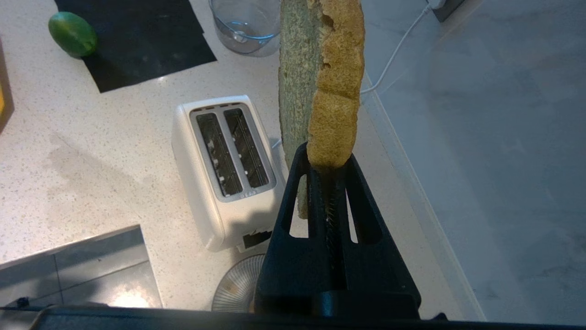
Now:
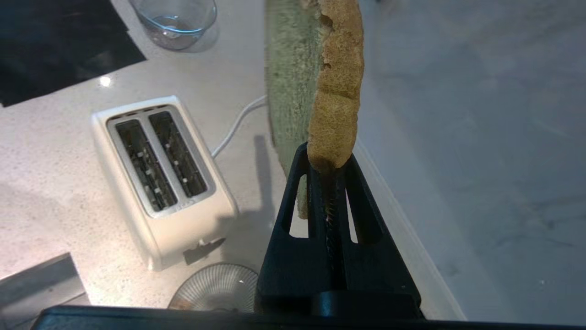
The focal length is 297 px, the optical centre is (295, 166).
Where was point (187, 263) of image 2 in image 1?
[245, 247]
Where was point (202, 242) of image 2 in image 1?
[259, 230]
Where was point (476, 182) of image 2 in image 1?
[525, 207]
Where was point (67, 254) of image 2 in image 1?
[138, 225]
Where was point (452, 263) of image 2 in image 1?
[489, 287]
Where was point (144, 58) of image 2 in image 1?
[215, 59]
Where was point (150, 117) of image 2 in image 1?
[224, 112]
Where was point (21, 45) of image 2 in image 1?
[118, 41]
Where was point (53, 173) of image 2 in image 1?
[132, 153]
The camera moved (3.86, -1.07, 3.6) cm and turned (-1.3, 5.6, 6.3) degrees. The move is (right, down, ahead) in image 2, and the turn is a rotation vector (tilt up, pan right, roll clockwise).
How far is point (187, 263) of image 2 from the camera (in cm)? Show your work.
Match in image 1: (245, 247)
Lens distortion: small
Without the rotation = (245, 247) rotated by (1.3, -5.6, -6.3) degrees = (224, 248)
Disparity in x = 224 − 187 = 37 px
Pixels from centre = 224 − 295 = -71 px
Depth = (focal length × move right − pixels from centre × move ahead) ÷ disparity = (297 × 3.86 − (-71) × 3.6) ÷ 37 = (1146.42 − (-255.6)) ÷ 37 = 1402.02 ÷ 37 = 37.9 cm
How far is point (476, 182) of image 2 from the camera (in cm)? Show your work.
Match in image 1: (525, 207)
Lens distortion: small
Without the rotation = (525, 207) rotated by (1.3, -5.6, -6.3) degrees = (484, 175)
Disparity in x = 484 − 476 = 8 px, too small to triangulate
Estimated depth ≈ 55.1 cm
